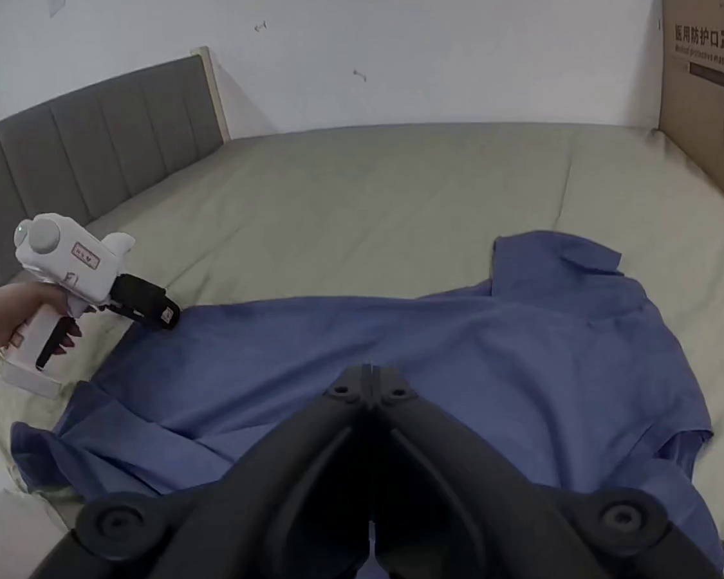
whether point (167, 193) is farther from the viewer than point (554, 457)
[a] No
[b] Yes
b
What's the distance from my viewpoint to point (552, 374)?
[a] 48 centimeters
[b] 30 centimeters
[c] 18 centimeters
b
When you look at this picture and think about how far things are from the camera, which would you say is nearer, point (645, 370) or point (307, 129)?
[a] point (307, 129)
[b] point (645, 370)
b
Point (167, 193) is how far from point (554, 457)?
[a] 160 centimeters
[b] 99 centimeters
b
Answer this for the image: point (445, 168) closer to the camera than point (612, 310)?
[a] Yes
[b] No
b
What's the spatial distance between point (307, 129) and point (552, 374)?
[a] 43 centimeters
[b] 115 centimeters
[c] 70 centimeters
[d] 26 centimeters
b
